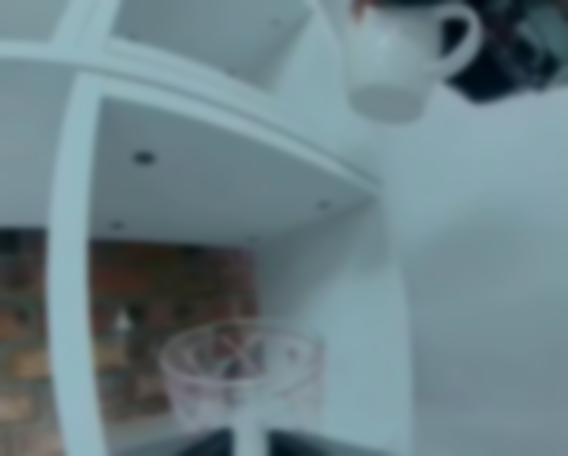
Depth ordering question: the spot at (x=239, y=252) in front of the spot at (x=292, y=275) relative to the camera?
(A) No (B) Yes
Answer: (A)
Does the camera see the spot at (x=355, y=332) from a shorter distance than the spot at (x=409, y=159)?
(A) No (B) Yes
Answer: (B)
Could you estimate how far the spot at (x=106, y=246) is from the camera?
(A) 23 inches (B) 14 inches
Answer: (B)
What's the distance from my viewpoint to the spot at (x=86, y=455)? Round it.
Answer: 2 inches.
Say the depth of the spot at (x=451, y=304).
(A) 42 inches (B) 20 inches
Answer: (B)
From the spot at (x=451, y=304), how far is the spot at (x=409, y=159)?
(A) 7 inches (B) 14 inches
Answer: (B)
